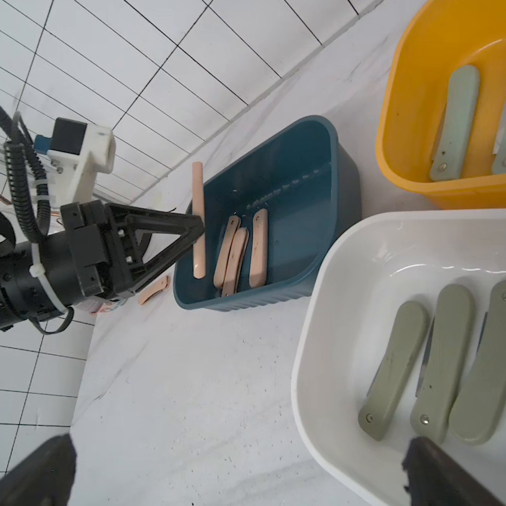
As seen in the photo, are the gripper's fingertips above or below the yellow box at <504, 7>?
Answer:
below
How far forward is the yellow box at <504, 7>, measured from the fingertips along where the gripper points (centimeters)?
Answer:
approximately 24 centimeters
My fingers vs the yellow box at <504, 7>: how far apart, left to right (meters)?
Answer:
right by 0.19 meters
